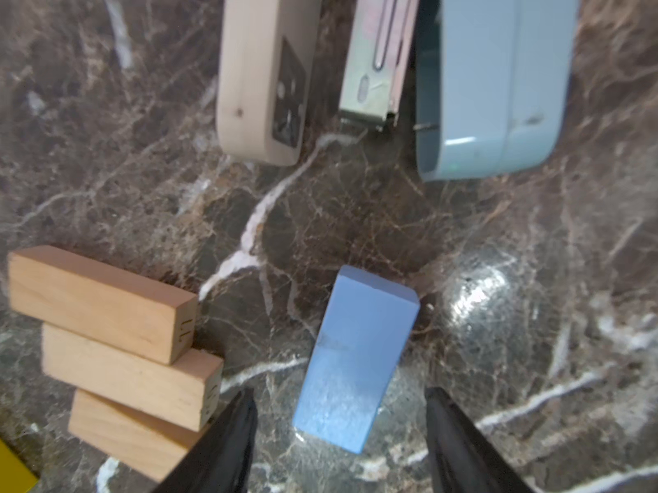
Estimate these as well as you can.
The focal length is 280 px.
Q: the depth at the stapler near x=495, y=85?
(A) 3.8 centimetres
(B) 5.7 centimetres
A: (B) 5.7 centimetres
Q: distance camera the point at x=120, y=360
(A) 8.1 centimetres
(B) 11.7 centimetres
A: (B) 11.7 centimetres
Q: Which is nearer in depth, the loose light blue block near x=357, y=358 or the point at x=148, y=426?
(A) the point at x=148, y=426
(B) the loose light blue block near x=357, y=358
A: (B) the loose light blue block near x=357, y=358
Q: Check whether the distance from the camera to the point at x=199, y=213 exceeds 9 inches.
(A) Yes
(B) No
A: (B) No
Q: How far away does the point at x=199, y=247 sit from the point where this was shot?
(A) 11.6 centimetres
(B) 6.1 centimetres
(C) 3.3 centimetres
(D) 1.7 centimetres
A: (A) 11.6 centimetres
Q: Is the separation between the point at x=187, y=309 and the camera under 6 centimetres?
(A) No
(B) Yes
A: (A) No
